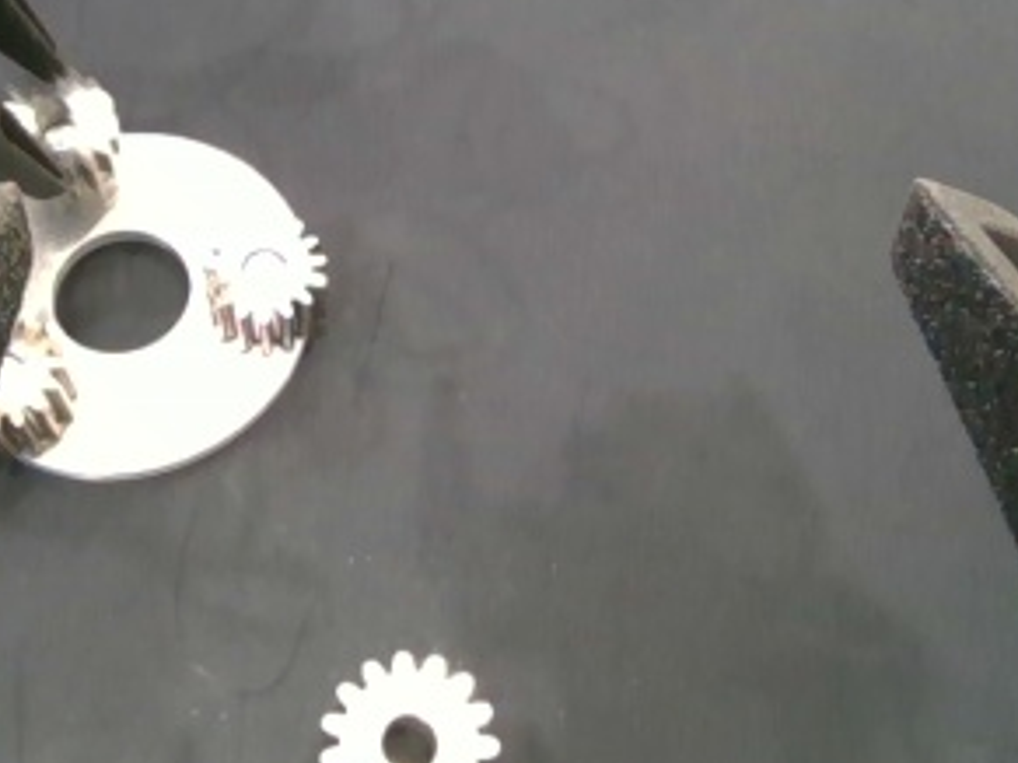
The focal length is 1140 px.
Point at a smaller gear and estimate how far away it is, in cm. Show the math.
Position in the image: (36, 393)
Edges: (19, 451), (52, 337)
Size in pixels = √((52 − 19)² + (451 − 337)²) = 119 px
Physical size ≈ 4.0 cm
Distance = focal length × physical size ÷ size in pixels = 1140 × 4.0 ÷ 119 = 38.3 cm
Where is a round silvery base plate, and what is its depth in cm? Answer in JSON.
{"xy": [176, 393], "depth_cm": 39.4}
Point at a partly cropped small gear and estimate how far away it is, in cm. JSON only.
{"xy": [407, 754], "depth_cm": 34.1}
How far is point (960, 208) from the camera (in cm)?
11.6
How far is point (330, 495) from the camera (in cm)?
38.8
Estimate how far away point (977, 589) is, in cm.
37.6
